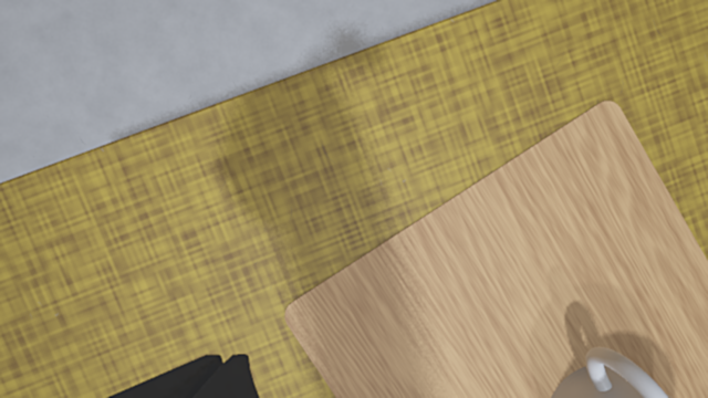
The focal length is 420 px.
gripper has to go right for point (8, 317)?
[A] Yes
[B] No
[B]
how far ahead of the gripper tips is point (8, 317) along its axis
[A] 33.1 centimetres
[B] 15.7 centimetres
[B]
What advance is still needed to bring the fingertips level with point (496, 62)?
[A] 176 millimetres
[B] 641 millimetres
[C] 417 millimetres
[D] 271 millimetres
[A]
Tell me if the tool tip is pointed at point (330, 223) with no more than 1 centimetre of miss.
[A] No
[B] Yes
[A]
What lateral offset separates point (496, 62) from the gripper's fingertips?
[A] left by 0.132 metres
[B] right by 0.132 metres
[B]
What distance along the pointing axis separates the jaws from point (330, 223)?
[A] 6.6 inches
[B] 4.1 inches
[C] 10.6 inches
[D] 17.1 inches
[A]
